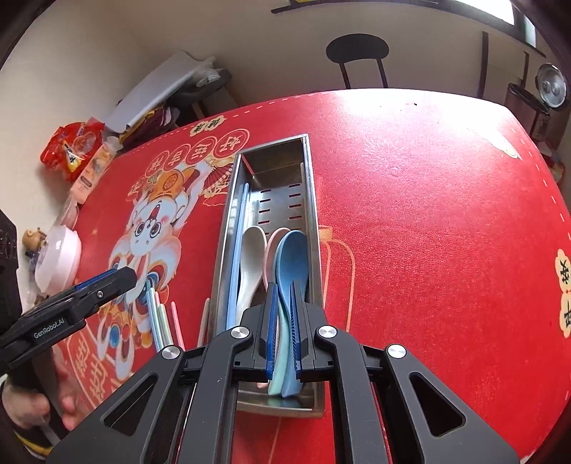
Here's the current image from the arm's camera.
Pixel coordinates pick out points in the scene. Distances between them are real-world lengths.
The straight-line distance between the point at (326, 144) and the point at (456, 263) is 0.23 m.
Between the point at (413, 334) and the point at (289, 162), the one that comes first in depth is the point at (413, 334).
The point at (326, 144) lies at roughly 0.29 m from the camera.
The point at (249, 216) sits 0.26 m from the camera.
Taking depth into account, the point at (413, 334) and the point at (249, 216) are 0.21 m apart.
